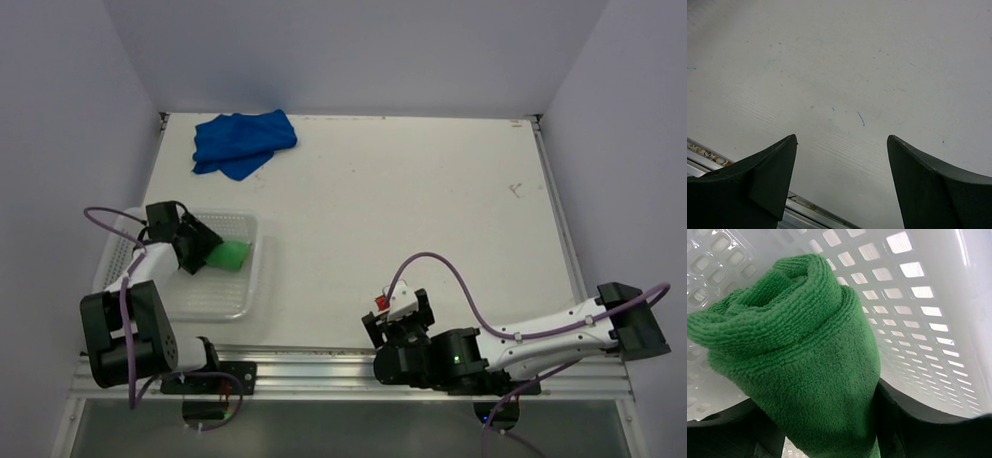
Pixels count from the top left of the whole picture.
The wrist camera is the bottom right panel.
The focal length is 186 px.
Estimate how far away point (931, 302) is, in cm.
7.2
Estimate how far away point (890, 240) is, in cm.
6.1
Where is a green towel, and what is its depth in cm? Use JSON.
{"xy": [806, 363], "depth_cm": 6.4}
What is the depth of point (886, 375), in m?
0.200
